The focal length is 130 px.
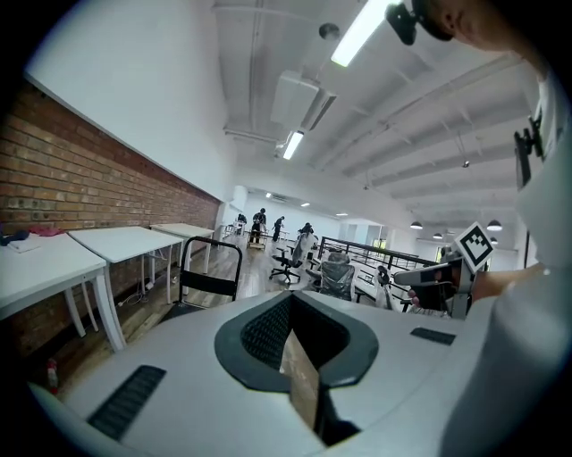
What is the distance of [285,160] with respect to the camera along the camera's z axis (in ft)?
14.169

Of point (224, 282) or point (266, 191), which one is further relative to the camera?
point (266, 191)

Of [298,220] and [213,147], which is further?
[298,220]

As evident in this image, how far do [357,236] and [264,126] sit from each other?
5218mm

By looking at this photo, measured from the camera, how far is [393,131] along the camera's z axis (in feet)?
6.905

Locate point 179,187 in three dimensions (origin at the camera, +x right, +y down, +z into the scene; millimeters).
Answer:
(-1624, -588, 1629)

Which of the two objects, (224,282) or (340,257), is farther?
(340,257)

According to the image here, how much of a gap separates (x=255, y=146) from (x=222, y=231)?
280.5 cm

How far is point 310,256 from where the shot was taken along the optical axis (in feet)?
16.430

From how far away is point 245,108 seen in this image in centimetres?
205.0

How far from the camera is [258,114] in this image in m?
2.379

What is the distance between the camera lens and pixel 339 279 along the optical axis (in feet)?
6.098

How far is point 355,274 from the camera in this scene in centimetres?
189.3

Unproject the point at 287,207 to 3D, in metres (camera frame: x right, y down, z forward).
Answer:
(-0.072, -0.841, 5.594)

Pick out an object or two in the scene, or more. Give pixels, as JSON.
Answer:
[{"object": "cart handle", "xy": [210, 267]}]

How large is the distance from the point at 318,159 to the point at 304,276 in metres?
3.562

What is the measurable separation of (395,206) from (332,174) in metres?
3.365

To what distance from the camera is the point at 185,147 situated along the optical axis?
1.310 m
